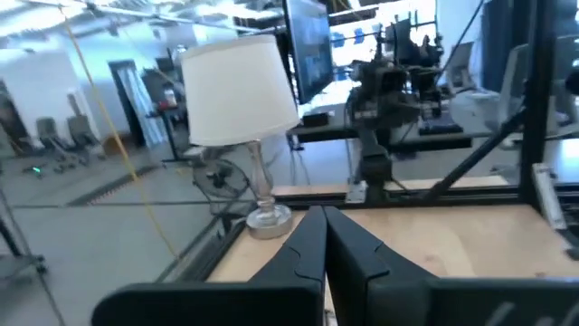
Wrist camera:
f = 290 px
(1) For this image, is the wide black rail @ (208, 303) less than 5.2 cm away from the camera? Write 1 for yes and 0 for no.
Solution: 1
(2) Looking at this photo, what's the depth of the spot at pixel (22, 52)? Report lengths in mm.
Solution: It's 4591 mm away.
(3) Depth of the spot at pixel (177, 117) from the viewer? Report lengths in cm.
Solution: Close to 443.1 cm.
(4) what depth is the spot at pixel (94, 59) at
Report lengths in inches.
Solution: Close to 192.3 in.
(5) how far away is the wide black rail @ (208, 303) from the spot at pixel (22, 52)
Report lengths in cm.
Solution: About 648.7 cm, straight-line.
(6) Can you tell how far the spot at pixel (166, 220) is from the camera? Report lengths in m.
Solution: Roughly 2.934 m from the viewpoint.
